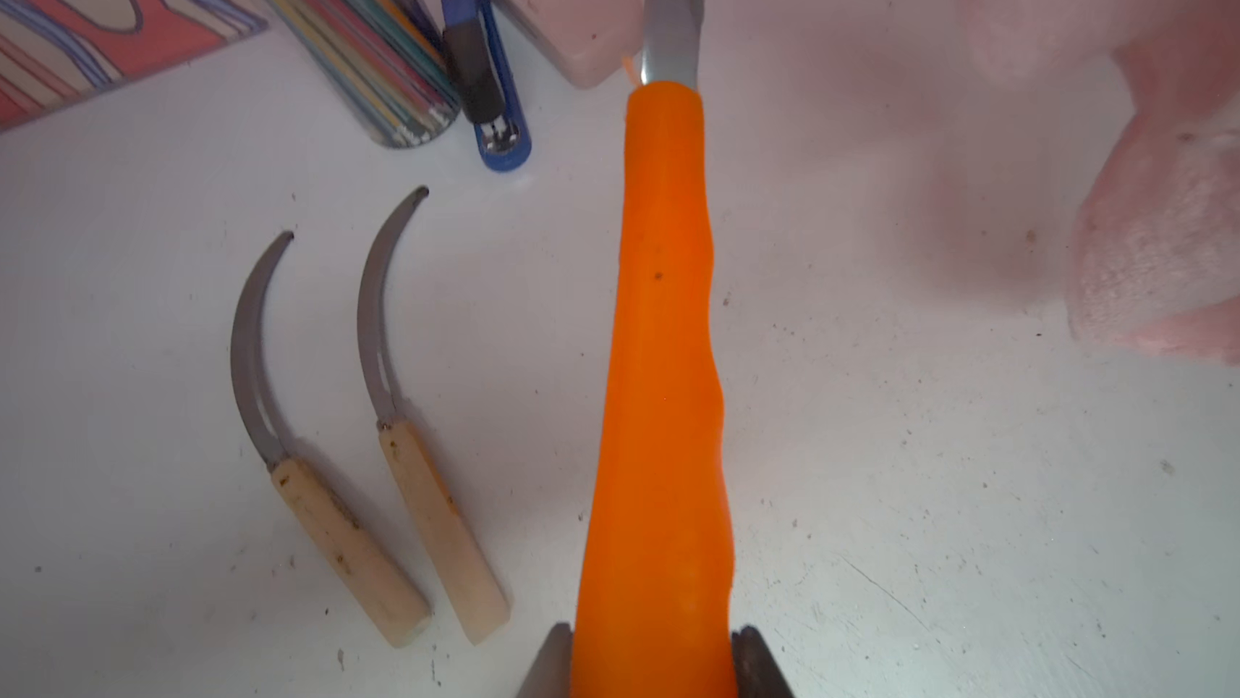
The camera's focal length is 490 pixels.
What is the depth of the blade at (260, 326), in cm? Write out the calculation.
Real span ≈ 13.6 cm
Opposite edges: (258, 451), (262, 254)
Span in the image = sqrt((262 - 258)^2 + (451 - 254)^2) = 197 px
Distance = focal length * real span / span in the image = 490 * 13.6 / 197 = 33.8 cm
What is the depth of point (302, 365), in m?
0.325
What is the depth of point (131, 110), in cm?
40.2
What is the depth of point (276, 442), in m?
0.307
